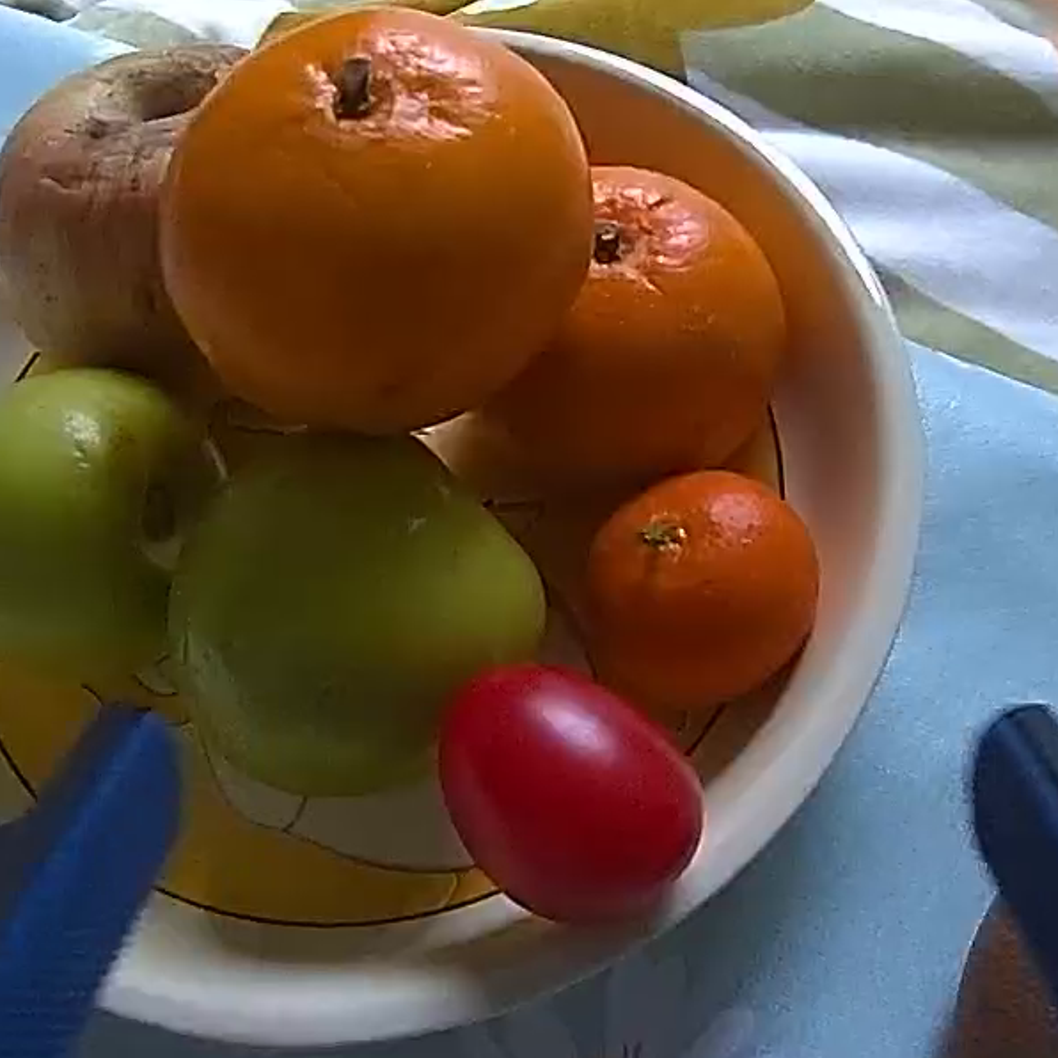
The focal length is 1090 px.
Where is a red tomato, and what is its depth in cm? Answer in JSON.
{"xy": [574, 792], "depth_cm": 12.0}
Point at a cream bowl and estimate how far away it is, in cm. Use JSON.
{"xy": [849, 354], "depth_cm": 18.0}
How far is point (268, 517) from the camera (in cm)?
14.4
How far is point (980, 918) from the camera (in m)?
0.158
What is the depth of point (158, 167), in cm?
16.4
